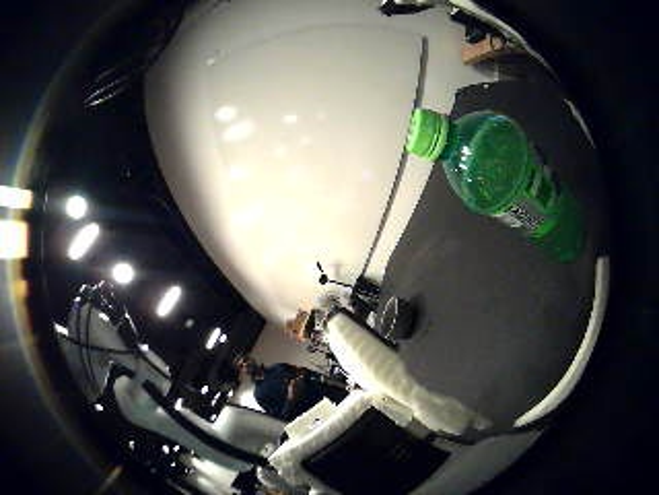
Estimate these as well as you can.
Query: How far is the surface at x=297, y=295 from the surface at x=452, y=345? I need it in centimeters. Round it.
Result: 241cm
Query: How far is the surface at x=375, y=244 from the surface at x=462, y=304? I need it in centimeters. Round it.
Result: 94cm
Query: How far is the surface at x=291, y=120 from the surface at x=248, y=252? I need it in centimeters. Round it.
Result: 179cm
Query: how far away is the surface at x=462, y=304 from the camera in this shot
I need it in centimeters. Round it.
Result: 24cm
